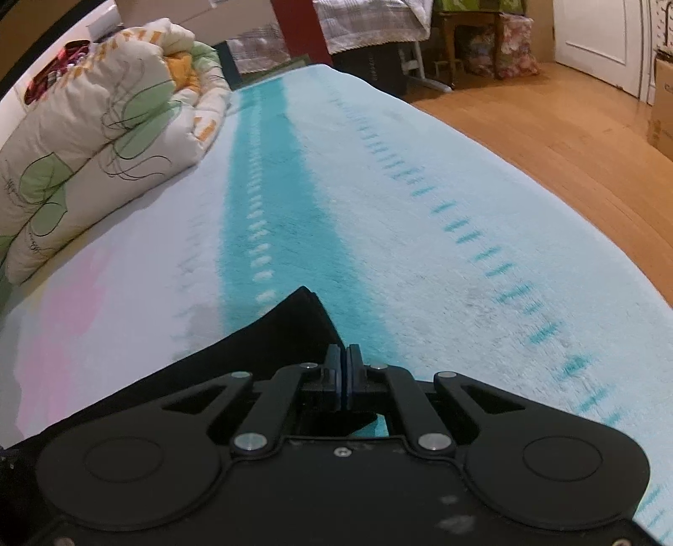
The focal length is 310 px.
Checking point column 465, row 225 against point column 468, row 356, the one with less depth is point column 468, row 356.
From the viewpoint of this photo, point column 85, row 306 is 0.305 m away.
Measured from the camera, point column 165, row 455 is 0.047 m away.
From the viewpoint of this photo, point column 160, row 237 is 0.341 m away.
The camera is separated from point column 363, row 330 by 0.194 m.
The estimated distance from point column 468, row 356 to point column 363, row 330 is 0.066 m.
